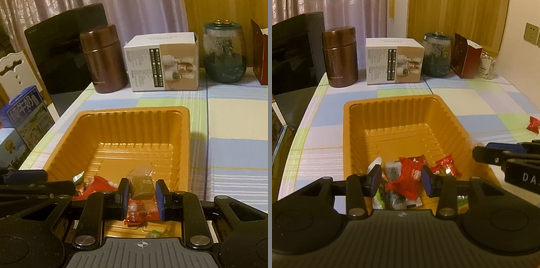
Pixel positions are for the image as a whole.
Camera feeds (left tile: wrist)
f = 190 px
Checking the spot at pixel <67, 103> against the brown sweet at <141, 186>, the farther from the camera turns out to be the spot at pixel <67, 103>.
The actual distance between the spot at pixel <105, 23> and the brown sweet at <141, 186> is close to 0.961 m.
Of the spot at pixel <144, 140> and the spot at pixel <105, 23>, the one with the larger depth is the spot at pixel <105, 23>.
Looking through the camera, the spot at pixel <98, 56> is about 0.512 m away.
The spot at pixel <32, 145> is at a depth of 0.827 m.
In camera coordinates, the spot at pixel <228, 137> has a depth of 0.333 m.
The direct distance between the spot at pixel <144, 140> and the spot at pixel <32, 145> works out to 0.675 m.
